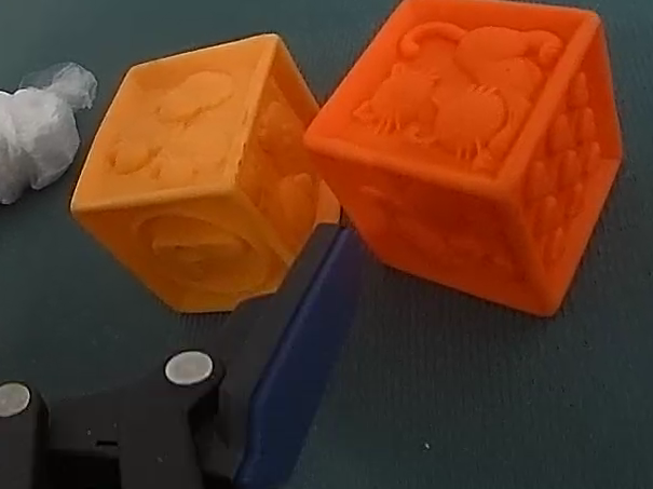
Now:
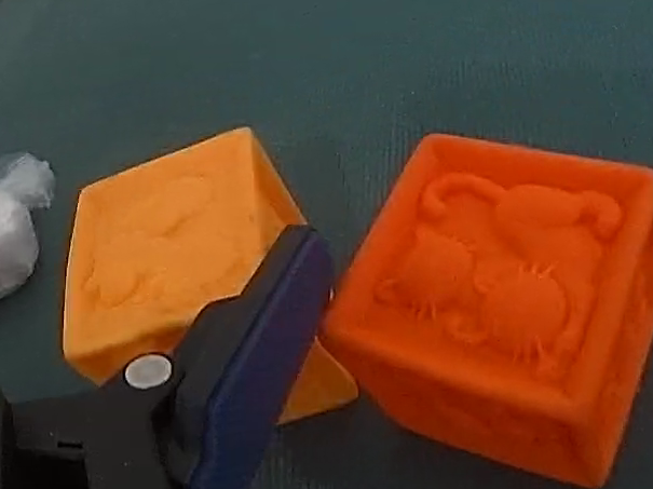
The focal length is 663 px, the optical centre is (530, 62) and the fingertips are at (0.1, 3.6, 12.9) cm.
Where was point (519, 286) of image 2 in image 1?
[468, 101]
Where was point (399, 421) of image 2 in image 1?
[379, 254]
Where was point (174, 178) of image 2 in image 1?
[199, 72]
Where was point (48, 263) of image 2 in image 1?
[82, 149]
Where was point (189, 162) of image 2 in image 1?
[216, 59]
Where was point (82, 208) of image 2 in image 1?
[125, 86]
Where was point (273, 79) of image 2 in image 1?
out of view
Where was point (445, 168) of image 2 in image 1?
[420, 19]
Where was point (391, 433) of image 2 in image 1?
[373, 269]
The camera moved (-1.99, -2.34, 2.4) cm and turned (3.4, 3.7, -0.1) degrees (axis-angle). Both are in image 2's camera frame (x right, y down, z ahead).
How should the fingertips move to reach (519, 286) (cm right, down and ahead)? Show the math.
Match in image 1: (468, 101)
Lens distortion: small
Corrected for the turn = (468, 101) rotated by (-3.4, -3.7, 0.1) degrees = (424, 141)
Shift in y = 141 - 286 = -145 px
Pixels from centre = 141 - 62 = 79 px
Depth = (focal length * move down - pixels from centre * move ahead) / shift = (663 * (-2.34) - 79 * 2.4) / (-145) = (-1551.42 - 189.6) / (-145) = -1741.02 / (-145) = 12.0 cm
Right of the camera = (x - centre x) * depth / focal length = (519 - 530) * 12.0 / 663 = -0.2 cm
Down from the camera = (y - centre y) * depth / focal length = (286 - 62) * 12.0 / 663 = 4.1 cm
From the fingertips = (right, down, depth) - fingertips = (-0.2, 4.1, 12.0) - (0.1, 3.6, 12.9) = (-0.3, 0.5, -0.9) cm
Between the fingers? yes
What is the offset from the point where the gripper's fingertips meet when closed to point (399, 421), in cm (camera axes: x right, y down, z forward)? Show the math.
Match in image 1: (379, 254)
Lens distortion: too large to triangulate
Depth by eye ≈ 13.7 cm
Right of the camera ≈ -3.1 cm
Down from the camera ≈ 8.4 cm
From the fingertips = (right, down, depth) - fingertips = (-3.1, 8.4, 13.7) - (0.1, 3.6, 12.9) = (-3.2, 4.8, 0.8) cm
Between the fingers? no
